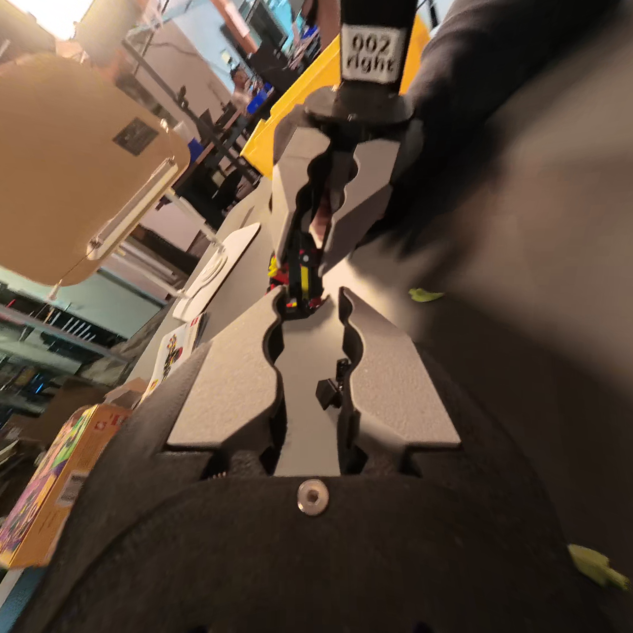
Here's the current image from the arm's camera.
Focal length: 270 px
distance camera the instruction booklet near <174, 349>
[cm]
40.4 cm.
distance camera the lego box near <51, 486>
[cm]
29.3 cm.
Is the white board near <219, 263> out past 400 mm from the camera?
Yes.
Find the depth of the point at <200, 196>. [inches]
99.7 in.
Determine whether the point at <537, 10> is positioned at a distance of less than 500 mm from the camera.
Yes.
